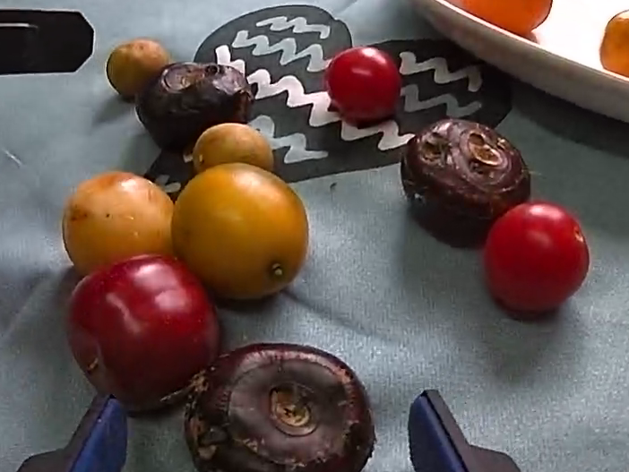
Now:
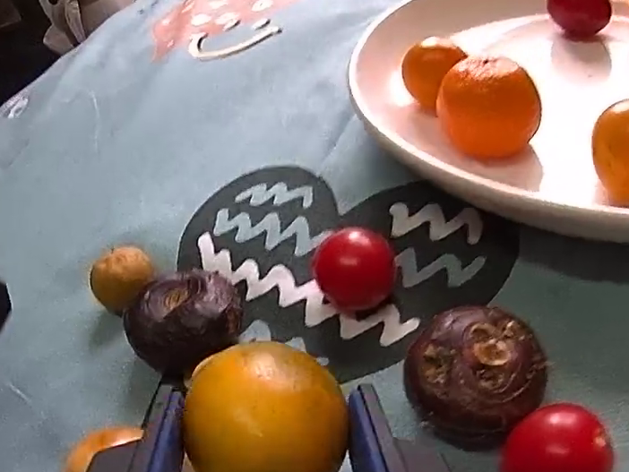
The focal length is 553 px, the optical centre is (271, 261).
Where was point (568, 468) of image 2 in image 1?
[546, 255]
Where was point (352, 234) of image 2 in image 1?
[367, 51]
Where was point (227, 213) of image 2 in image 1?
[246, 33]
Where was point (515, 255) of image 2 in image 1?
[508, 108]
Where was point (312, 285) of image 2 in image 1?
[320, 93]
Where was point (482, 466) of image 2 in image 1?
[462, 259]
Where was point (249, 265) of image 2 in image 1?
[262, 73]
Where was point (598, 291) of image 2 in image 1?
[580, 151]
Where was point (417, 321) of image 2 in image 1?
[415, 135]
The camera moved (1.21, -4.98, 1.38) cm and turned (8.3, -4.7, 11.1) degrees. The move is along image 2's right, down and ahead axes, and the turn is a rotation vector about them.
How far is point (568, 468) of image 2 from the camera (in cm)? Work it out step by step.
Same point in image 1: (546, 255)
Lens distortion: too large to triangulate
Depth ≈ 11.3 cm
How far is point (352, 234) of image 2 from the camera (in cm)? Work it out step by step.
Same point in image 1: (367, 51)
Lens distortion: too large to triangulate
Depth ≈ 19.4 cm
